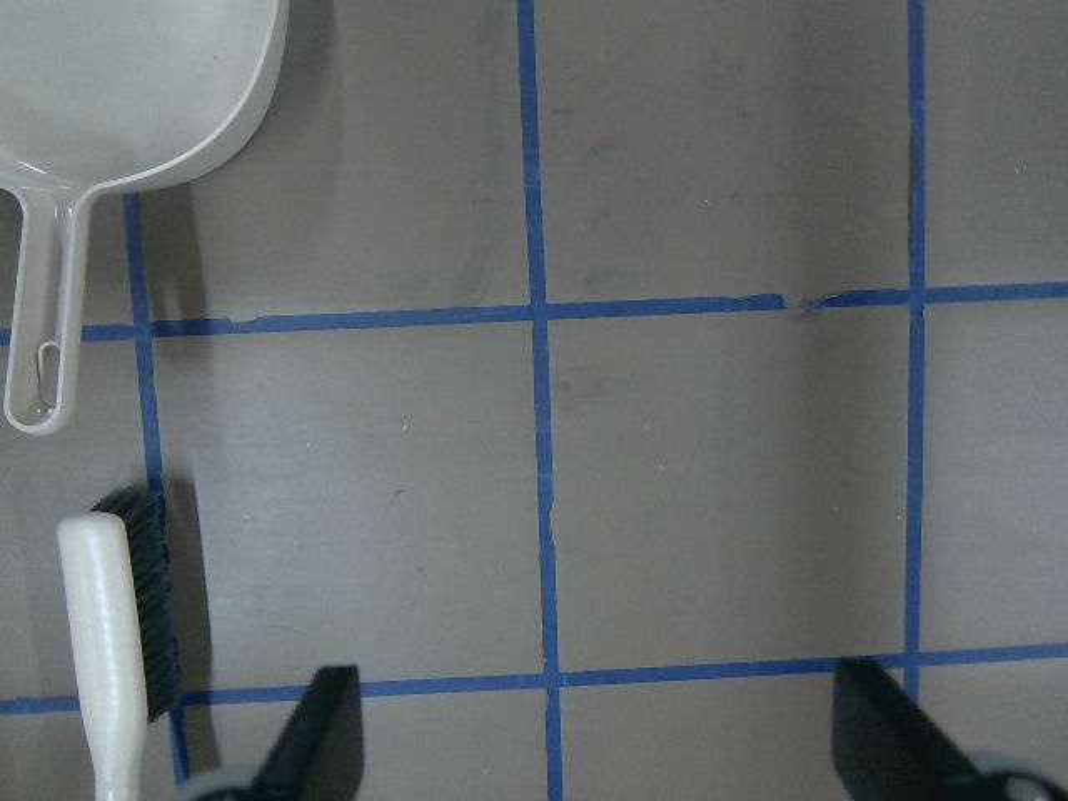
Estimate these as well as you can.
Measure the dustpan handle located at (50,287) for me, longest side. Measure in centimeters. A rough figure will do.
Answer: It comes to about 13 cm.
